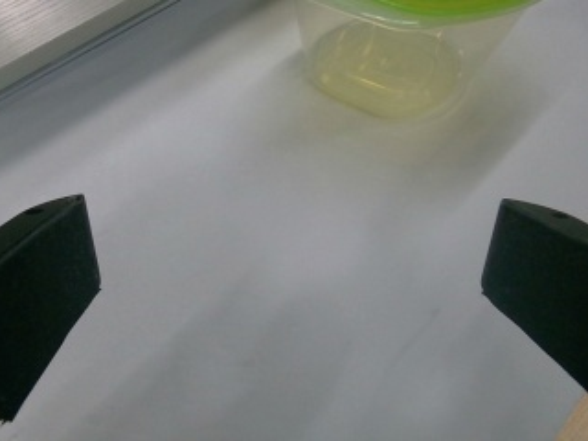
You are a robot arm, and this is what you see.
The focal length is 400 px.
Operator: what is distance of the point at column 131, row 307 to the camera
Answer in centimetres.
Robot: approx. 13.2 cm
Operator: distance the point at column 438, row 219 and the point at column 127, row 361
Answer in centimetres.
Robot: approx. 12.1 cm
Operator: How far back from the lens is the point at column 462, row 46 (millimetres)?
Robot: approx. 203 mm
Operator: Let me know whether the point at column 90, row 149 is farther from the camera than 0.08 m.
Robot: yes
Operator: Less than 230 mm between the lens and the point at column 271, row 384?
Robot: yes
